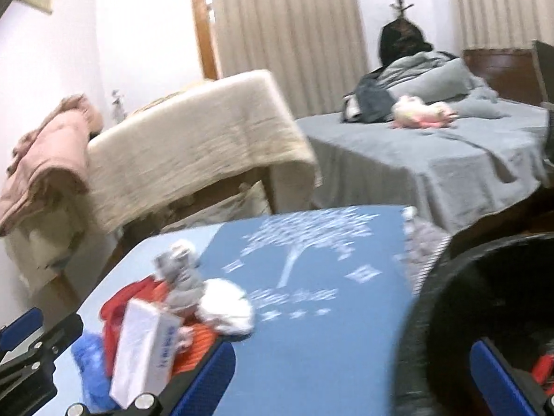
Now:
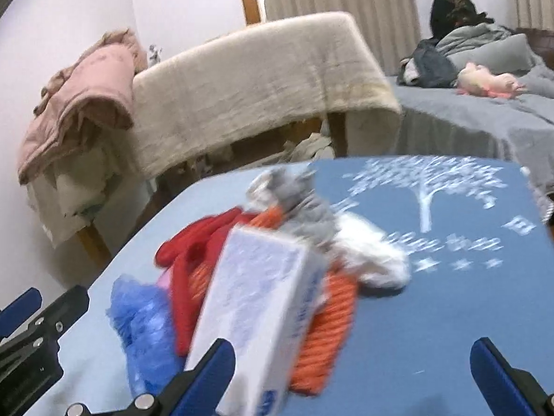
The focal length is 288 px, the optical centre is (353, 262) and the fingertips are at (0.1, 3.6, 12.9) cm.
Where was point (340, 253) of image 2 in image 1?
[201, 312]
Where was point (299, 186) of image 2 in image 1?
[177, 264]
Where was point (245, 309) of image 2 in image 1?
[135, 350]
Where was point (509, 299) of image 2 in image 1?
[325, 342]
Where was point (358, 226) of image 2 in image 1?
[222, 289]
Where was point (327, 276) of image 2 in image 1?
[191, 328]
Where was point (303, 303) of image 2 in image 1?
[164, 346]
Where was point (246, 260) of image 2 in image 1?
[135, 320]
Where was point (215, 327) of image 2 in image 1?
[123, 360]
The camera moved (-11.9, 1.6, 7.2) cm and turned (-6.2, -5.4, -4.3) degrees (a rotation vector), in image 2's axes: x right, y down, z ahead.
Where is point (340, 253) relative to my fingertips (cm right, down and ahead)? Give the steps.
Same point in image 1: (201, 312)
Lens distortion: too large to triangulate
Depth by eye ≈ 20.1 cm
Right of the camera = (x - centre x) · depth / focal length = (340 - 353) · 20.1 / 288 = -0.9 cm
Down from the camera = (y - centre y) · depth / focal length = (253 - 262) · 20.1 / 288 = -0.6 cm
Offset = (right, down, depth) - fingertips = (-0.9, -0.6, 20.1) - (0.1, 3.6, 12.9) = (-1.0, -4.2, 7.2) cm
Between the fingers? no
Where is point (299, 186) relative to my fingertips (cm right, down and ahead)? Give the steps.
Same point in image 1: (177, 264)
Lens distortion: too large to triangulate
Depth by eye ≈ 20.4 cm
Right of the camera ≈ -4.0 cm
Down from the camera ≈ -5.6 cm
Offset = (right, down, depth) - fingertips = (-4.0, -5.6, 20.4) - (0.1, 3.6, 12.9) = (-4.1, -9.2, 7.5) cm
Between the fingers? no
